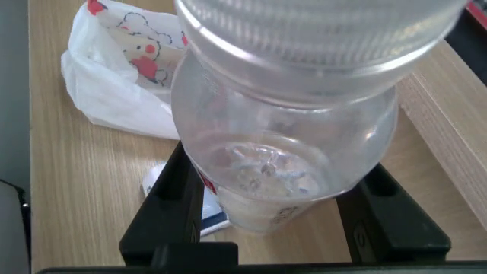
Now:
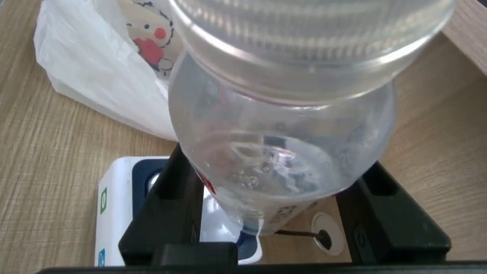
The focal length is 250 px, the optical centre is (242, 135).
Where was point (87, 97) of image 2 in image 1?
[116, 125]
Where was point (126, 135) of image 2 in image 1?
[148, 143]
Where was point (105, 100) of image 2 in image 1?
[129, 124]
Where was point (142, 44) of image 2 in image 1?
[138, 62]
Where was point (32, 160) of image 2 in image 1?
[97, 176]
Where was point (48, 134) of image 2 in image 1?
[99, 156]
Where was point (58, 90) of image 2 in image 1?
[94, 123]
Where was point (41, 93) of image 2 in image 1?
[84, 128]
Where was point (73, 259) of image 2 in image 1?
hidden
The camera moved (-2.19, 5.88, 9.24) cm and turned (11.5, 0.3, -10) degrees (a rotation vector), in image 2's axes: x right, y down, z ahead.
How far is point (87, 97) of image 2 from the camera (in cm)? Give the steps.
Match in image 1: (116, 125)
Lens distortion: small
With the camera's turn undone = (116, 125) rotated by (-11.5, -0.3, 10) degrees = (113, 153)
Shift in y = 153 - 97 = 56 px
Pixels from centre = 153 - 135 = 18 px
Depth = (focal length * move down - pixels from centre * move ahead) / shift = (250 * 5.88 - 18 * 9.24) / 56 = (1470 - 166.32) / 56 = 1303.68 / 56 = 23.3 cm
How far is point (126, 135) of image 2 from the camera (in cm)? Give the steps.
Match in image 1: (148, 143)
Lens distortion: small
With the camera's turn undone = (148, 143) rotated by (-11.5, -0.3, 10) degrees = (140, 177)
Shift in y = 177 - 135 = 42 px
Pixels from centre = 177 - 135 = 42 px
Depth = (focal length * move down - pixels from centre * move ahead) / shift = (250 * 5.88 - 42 * 9.24) / 42 = (1470 - 388.08) / 42 = 1081.92 / 42 = 25.8 cm
